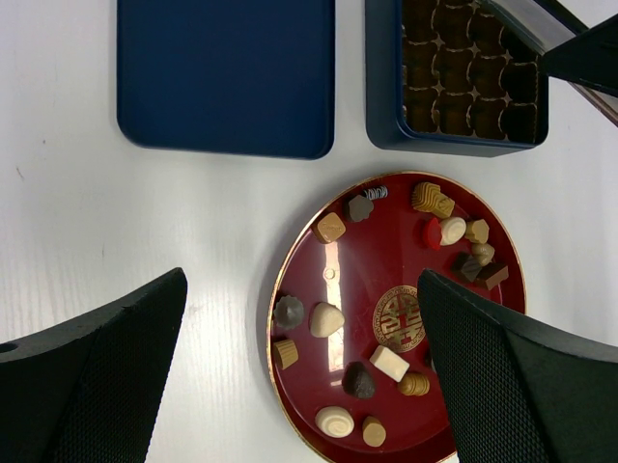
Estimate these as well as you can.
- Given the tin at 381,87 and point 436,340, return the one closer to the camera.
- Point 436,340.
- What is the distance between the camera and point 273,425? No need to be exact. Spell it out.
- Thirty-five centimetres.
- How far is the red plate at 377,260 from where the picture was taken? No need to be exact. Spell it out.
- Thirty-eight centimetres.
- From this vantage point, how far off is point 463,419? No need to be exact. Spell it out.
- Eleven centimetres.
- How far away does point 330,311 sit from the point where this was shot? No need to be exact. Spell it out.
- Thirty-five centimetres.
